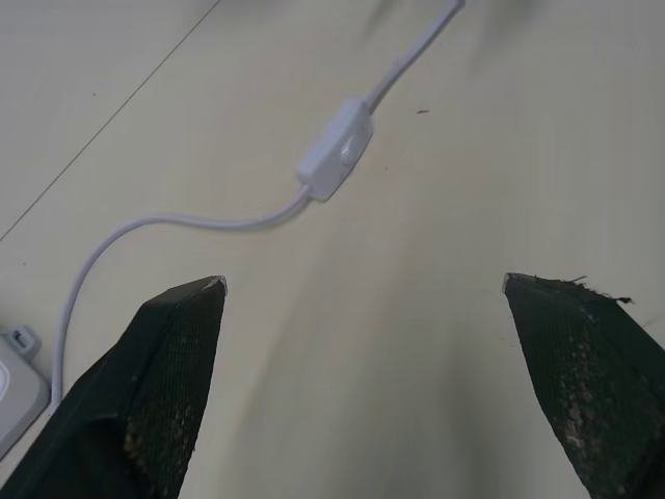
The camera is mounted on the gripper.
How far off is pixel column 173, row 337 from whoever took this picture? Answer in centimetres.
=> Measured from the camera, pixel column 173, row 337 is 7.1 cm away.
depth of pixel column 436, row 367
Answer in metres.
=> In camera coordinates, pixel column 436, row 367 has a depth of 0.164 m.
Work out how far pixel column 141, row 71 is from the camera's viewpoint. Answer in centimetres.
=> The camera sees pixel column 141, row 71 at a depth of 34.4 cm.
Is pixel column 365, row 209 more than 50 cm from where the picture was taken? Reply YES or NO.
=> NO
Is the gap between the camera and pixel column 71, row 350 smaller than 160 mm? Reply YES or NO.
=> NO
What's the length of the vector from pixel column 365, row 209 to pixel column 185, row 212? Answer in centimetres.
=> The direct distance between pixel column 365, row 209 and pixel column 185, row 212 works out to 10.8 cm.
